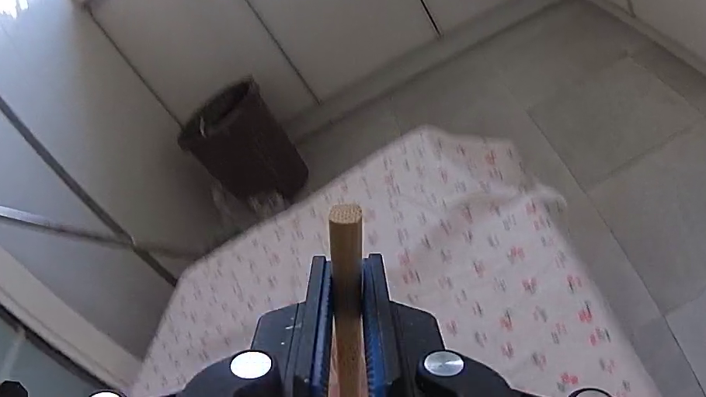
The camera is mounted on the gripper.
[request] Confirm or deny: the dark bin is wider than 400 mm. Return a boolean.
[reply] False
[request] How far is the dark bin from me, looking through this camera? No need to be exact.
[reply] Around 1143 mm
